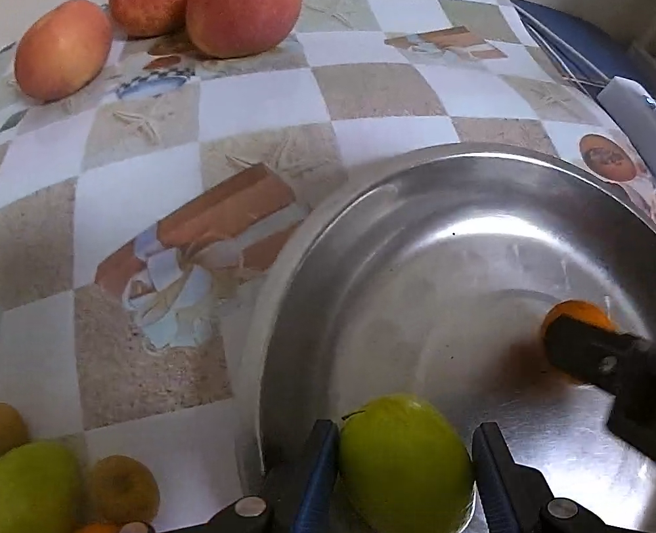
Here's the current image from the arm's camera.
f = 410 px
(1) camera to the surface at (x=486, y=381) distance pls
Solution: Along the camera's viewing axis, the surface at (x=486, y=381) is 5.9 inches out.
(2) Checking: how far is the surface at (x=584, y=428) from my camera right now?
Solution: The surface at (x=584, y=428) has a depth from the camera of 5.6 inches.
(3) Judging by depth only, is the surface at (x=224, y=314) nearer to the viewer than the surface at (x=124, y=47)?
Solution: yes
(4) At what distance from the camera does the surface at (x=391, y=369) appear?
Solution: In this image, the depth of the surface at (x=391, y=369) is roughly 5.8 inches.
(5) What's the camera's distance to the surface at (x=154, y=415)?
Solution: The distance from the camera to the surface at (x=154, y=415) comes out to 5.3 inches.
(6) How far back from the lens is the surface at (x=453, y=86)?
Solution: Relative to the camera, the surface at (x=453, y=86) sits at a depth of 8.9 inches.
